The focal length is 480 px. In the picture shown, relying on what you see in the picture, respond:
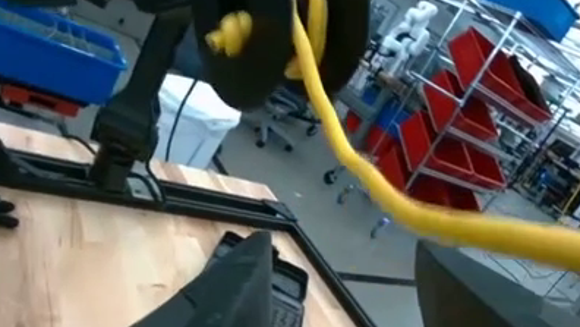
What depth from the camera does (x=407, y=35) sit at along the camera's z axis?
11.590 ft

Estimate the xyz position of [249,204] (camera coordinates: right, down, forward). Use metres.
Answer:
(-0.076, 0.079, 0.912)

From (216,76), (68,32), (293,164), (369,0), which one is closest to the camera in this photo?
(369,0)

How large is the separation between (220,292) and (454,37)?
12.009 ft

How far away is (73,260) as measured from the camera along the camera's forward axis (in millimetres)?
575

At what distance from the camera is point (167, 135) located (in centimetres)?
185.8

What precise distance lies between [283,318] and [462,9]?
336.6cm

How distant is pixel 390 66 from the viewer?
11.882 ft

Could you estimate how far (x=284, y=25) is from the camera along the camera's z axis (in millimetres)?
155

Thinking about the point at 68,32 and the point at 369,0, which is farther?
the point at 68,32

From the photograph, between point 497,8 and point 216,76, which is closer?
point 216,76

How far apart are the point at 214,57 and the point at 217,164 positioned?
2.91 m

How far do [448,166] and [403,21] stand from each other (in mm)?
1142

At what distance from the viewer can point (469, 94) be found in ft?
10.11

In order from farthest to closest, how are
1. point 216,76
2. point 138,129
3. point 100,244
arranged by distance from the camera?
point 138,129 → point 100,244 → point 216,76

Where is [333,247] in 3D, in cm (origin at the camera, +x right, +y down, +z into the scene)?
(26.2, 50.2, 283.6)

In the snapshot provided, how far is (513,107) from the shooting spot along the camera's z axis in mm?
3287

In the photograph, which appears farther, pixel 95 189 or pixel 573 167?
pixel 573 167

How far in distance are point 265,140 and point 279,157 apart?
0.20 metres

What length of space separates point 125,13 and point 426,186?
11.140 feet

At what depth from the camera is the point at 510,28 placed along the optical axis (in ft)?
9.86

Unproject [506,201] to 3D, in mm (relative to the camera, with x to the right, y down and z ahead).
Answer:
(2336, 412, 5038)

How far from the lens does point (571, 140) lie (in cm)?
467.6
